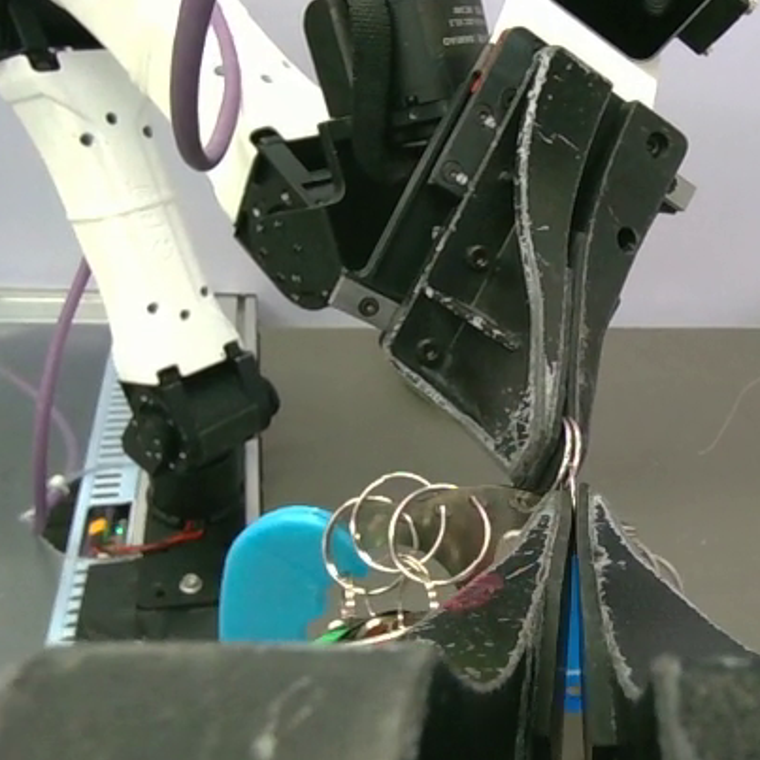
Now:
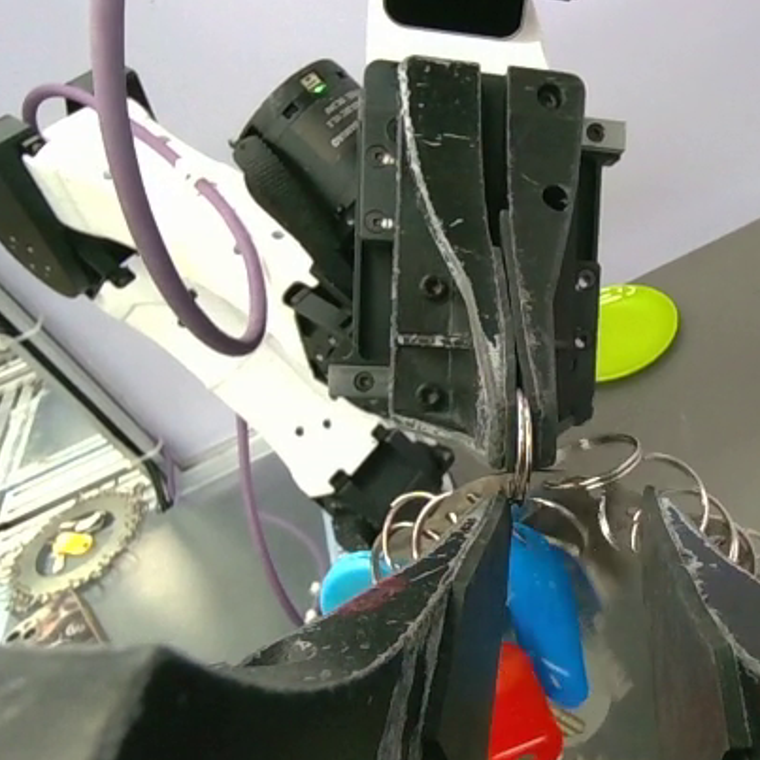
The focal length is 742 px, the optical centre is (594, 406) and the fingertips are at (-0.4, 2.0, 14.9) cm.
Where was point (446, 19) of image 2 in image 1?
[594, 19]
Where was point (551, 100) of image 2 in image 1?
[655, 148]
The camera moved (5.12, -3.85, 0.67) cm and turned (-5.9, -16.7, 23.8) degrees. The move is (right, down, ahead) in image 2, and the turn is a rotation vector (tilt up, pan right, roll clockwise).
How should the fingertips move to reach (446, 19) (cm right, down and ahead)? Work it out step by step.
Match in image 1: (594, 19)
Lens distortion: small
Corrected for the turn = (594, 19) rotated by (5.9, 16.7, -23.8) degrees = (628, -97)
Disparity in x = 628 − 446 = 182 px
Pixels from centre = 628 − 594 = 34 px
Depth = (focal length × move right − pixels from centre × move ahead) ÷ disparity = (742 × 5.12 − 34 × 0.67) ÷ 182 = (3799.04 − 22.78) ÷ 182 = 3776.26 ÷ 182 = 20.7 cm
Right of the camera ≈ -4.2 cm
Down from the camera ≈ -10.9 cm
From the fingertips = (right, down, depth) − fingertips = (-4.2, -10.9, 20.7) − (-0.4, 2.0, 14.9) = (-3.8, -12.9, 5.8) cm
Between the fingers? no
